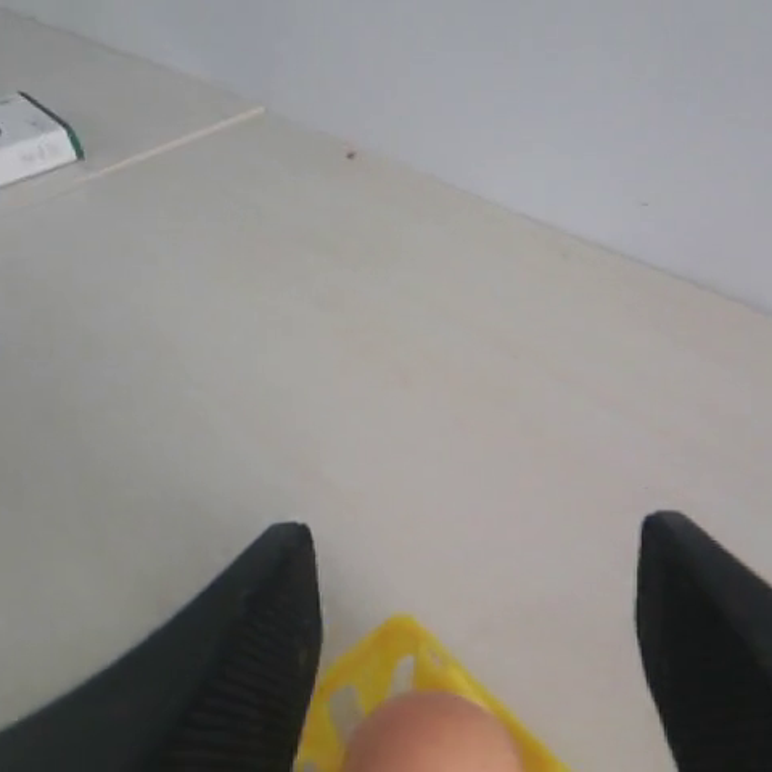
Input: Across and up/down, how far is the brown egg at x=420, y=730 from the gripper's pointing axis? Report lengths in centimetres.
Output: Left: 1.1 centimetres, then down: 7.1 centimetres.
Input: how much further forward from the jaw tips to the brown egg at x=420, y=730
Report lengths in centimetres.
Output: 4.0 centimetres.
